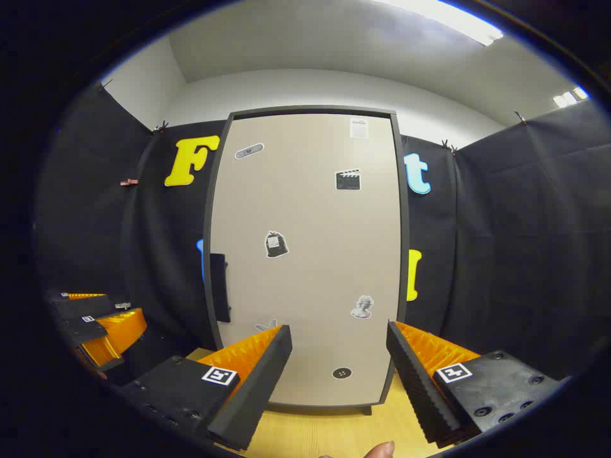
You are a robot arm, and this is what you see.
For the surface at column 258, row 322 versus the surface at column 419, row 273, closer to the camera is the surface at column 258, row 322.
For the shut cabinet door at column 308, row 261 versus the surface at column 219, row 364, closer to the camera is the surface at column 219, row 364.
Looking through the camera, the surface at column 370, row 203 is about 13.2 inches away.
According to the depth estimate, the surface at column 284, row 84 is 46.1 inches from the camera.
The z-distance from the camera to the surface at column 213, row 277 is 13.9 inches.
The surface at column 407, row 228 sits 12.5 inches from the camera.
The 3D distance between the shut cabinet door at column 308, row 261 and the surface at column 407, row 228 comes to 7.2 inches.
